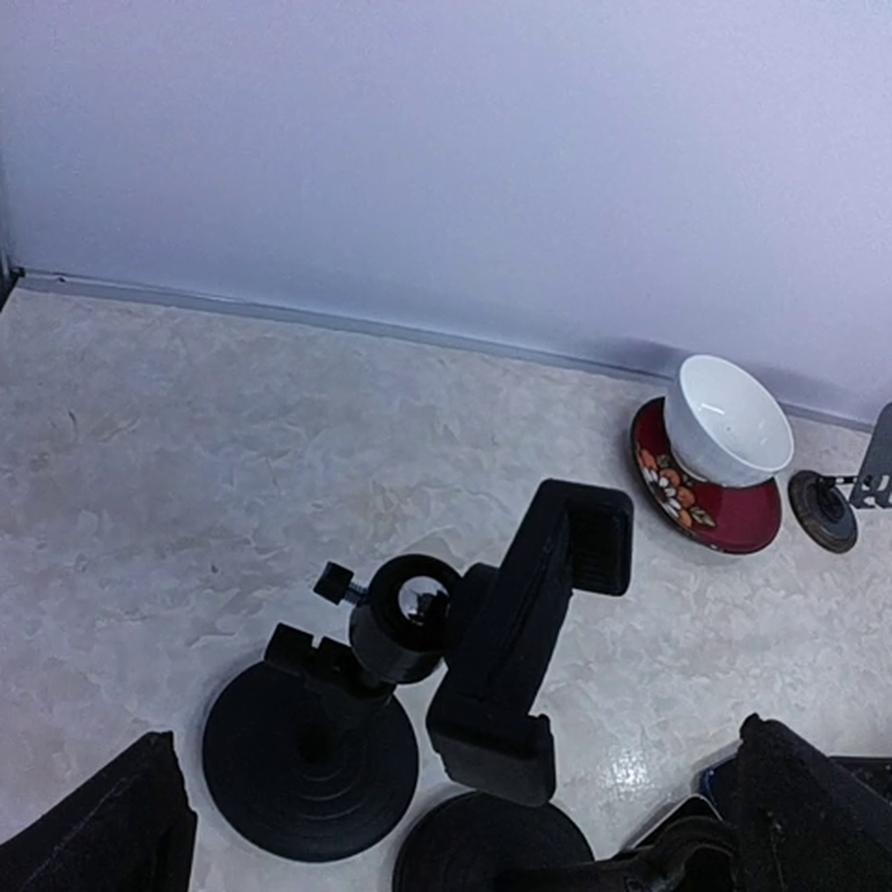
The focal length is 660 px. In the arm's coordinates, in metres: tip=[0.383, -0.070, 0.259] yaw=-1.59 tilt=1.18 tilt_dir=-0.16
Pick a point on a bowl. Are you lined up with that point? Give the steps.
Bowl: pixel (705, 435)
Going straight down, the gripper lands at: (295, 859)
Offset right in the image ≈ 0.258 m
Offset up in the image ≈ 0.282 m
Image right, in the arm's axes = (cos(yaw), sin(yaw)) = (cos(-1.59), sin(-1.59)) = (-0.019, -1.000)
Image up, in the arm's axes = (-sin(yaw), cos(yaw)) = (1.000, -0.019)
Move = offset right · image right + offset up · image up = 0.258 · (-0.019, -1.000) + 0.282 · (1.000, -0.019) = (0.277, -0.263) m
Goal = tip + move = (0.383, -0.070) + (0.277, -0.263) = (0.660, -0.333) m
Length of the move = √(0.277² + (-0.263)²) = 0.382 m
Lined up (within 0.02 m)? 0.382 ≥ 0.02, so no
